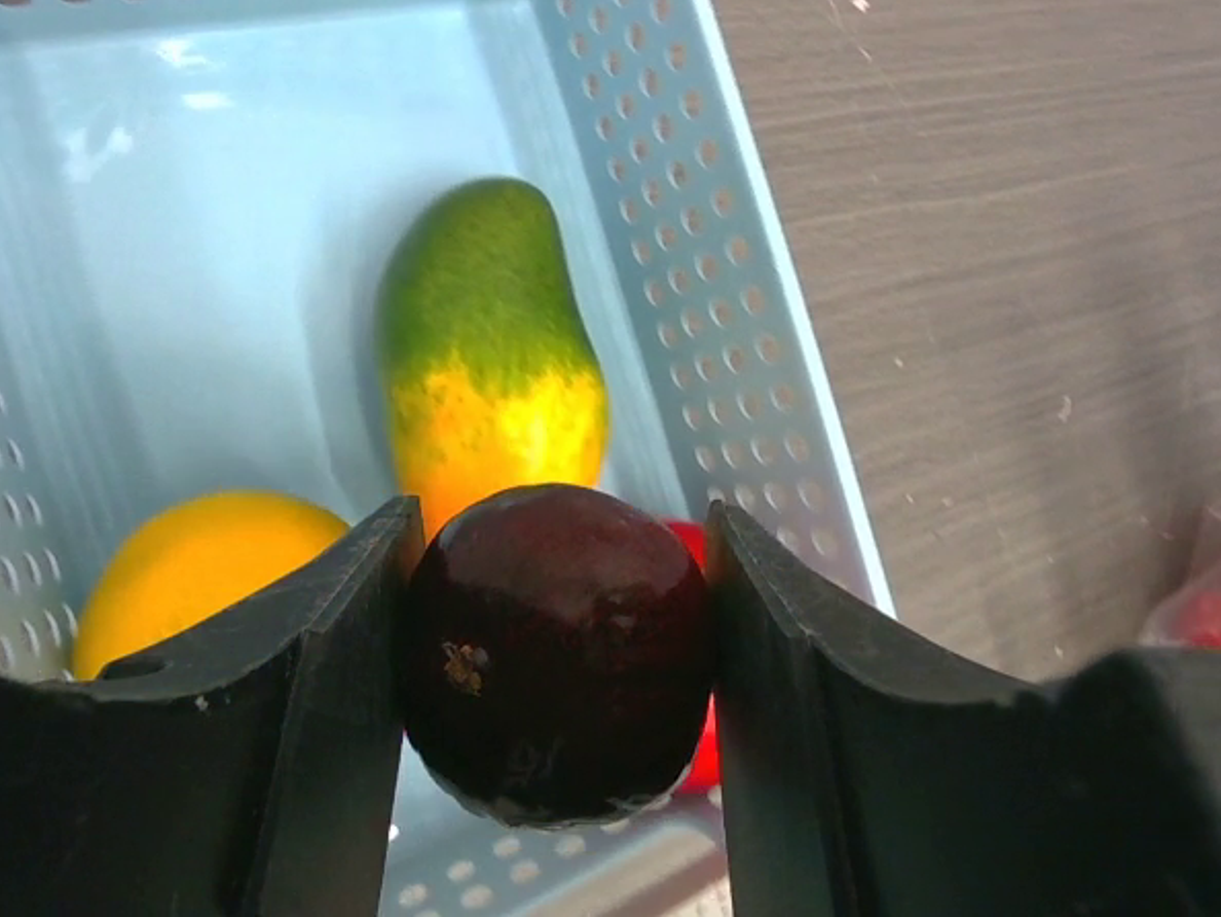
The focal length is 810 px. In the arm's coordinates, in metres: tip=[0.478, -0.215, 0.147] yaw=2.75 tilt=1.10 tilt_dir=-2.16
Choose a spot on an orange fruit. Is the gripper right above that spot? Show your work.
Orange fruit: at (208, 552)
Spot straight below the gripper: (556, 518)
Error right in the image ~ -0.061 m
Error up in the image ~ -0.006 m
Image right, in the arm's axes = (cos(yaw), sin(yaw)) = (cos(2.75), sin(2.75)) = (-0.924, 0.382)
Image up, in the arm's axes = (-sin(yaw), cos(yaw)) = (-0.382, -0.924)
Move = error right * image right + error up * image up = -0.061 * (-0.924, 0.382) + (-0.006) * (-0.382, -0.924) = (0.059, -0.018) m
Target = tip + move = (0.478, -0.215) + (0.059, -0.018) = (0.537, -0.233) m
Distance to move = sqrt(0.059**2 + (-0.018)**2) = 0.062 m
Lined up (within 0.02 m)? 0.062 >= 0.02, so no
